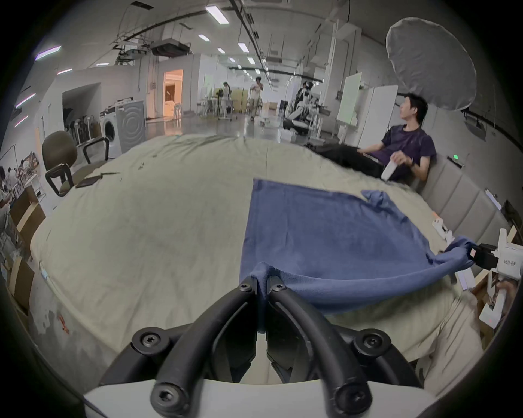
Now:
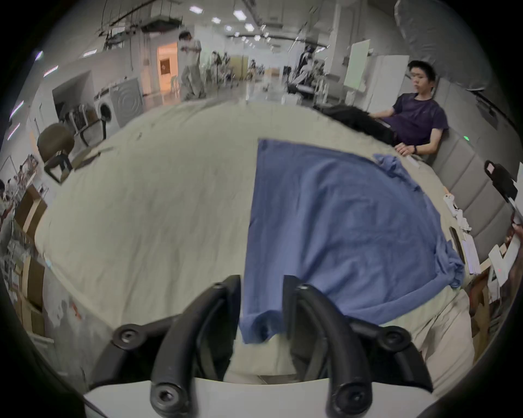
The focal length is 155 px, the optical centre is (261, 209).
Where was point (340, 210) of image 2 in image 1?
[327, 249]
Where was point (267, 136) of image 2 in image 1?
[261, 176]
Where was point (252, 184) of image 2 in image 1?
[246, 225]
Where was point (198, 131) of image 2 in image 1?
[197, 168]
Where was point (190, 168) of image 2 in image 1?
[189, 206]
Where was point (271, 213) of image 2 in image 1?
[262, 253]
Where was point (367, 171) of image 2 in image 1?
[354, 208]
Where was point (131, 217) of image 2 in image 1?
[132, 246]
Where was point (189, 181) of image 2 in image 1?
[189, 218]
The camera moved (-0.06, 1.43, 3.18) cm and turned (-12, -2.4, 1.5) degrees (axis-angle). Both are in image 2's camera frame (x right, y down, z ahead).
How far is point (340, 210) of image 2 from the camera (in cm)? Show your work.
In image 1: (327, 249)
Lens distortion: too large to triangulate
Depth ≈ 28.1 cm
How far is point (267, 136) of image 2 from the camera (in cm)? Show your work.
In image 1: (261, 176)
Lens distortion: too large to triangulate
Depth ≈ 45.8 cm
